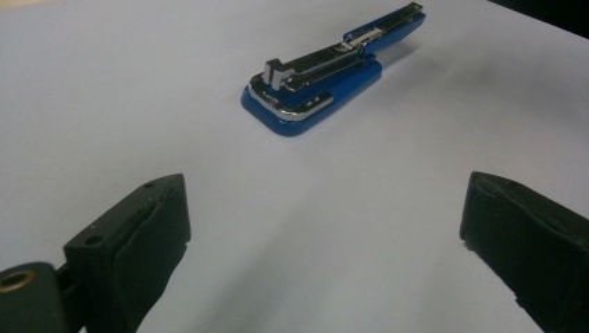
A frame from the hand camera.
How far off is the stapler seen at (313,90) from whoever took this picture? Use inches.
The estimated depth of the stapler seen at (313,90) from the camera is 8.8 inches.

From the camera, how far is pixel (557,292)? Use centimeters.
The z-distance from the camera to pixel (557,292) is 6.2 centimeters.

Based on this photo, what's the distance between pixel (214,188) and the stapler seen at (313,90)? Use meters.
A string stretched from pixel (214,188) to the stapler seen at (313,90) would measure 0.103 meters.

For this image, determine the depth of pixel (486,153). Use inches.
Pixel (486,153) appears at a camera distance of 9.3 inches.

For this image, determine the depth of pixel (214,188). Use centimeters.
From the viewpoint of this photo, pixel (214,188) is 17.7 centimeters away.

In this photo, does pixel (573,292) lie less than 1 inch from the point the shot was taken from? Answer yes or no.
No

